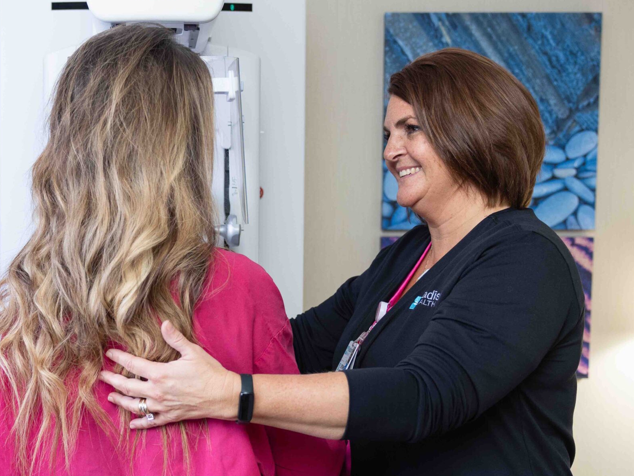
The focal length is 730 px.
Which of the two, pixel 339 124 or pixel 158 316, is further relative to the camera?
pixel 339 124

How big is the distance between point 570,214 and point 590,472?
2.84 ft

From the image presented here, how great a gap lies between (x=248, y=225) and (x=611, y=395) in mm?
1455

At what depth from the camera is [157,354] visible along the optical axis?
90 cm

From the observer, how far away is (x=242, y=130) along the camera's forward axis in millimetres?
1439

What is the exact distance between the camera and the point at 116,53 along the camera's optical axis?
95 cm

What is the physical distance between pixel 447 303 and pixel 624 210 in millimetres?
1519

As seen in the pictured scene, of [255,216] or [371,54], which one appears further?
[371,54]

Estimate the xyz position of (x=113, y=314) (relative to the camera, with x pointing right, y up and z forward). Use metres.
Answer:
(-0.25, -0.09, 0.90)

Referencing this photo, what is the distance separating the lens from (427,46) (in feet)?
7.48

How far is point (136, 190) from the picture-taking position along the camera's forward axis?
90cm

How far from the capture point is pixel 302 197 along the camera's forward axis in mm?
1754

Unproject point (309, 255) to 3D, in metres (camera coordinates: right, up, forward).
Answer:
(-0.02, -0.06, 2.38)

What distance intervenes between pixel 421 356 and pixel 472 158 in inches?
16.0

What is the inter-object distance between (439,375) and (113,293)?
435 mm

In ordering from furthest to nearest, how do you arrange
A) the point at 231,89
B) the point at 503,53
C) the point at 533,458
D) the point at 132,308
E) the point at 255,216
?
the point at 503,53 → the point at 255,216 → the point at 231,89 → the point at 533,458 → the point at 132,308

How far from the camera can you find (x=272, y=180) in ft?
5.76

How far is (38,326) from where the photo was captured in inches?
35.7

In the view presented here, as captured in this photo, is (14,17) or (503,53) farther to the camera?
(503,53)

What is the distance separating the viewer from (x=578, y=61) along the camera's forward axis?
7.52 feet

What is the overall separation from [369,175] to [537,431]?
130 cm

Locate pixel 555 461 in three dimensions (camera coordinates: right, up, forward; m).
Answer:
(0.38, -0.36, 1.18)

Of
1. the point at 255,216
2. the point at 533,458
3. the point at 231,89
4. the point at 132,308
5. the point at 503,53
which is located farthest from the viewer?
the point at 503,53
